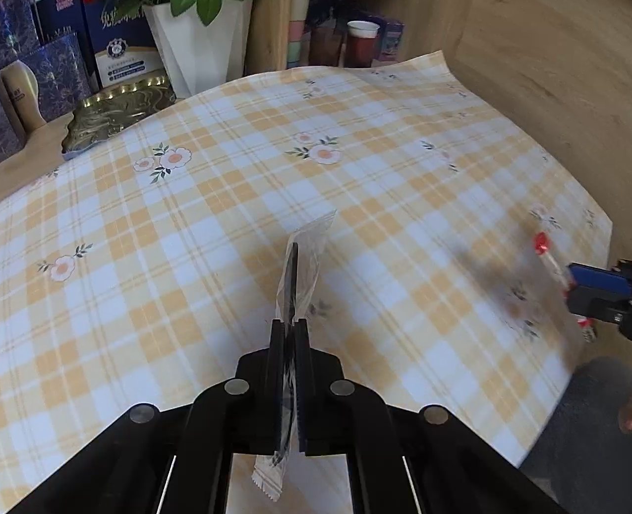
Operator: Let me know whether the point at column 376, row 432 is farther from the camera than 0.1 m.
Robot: No
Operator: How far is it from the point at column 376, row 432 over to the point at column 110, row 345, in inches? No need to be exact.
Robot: Roughly 8 in in a straight line.
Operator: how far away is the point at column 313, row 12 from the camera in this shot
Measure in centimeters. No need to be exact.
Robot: Looks like 61 cm.
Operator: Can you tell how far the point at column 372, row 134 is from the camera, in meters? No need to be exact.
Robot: The camera is 0.39 m from the point at column 372, row 134.
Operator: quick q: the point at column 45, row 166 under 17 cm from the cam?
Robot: No
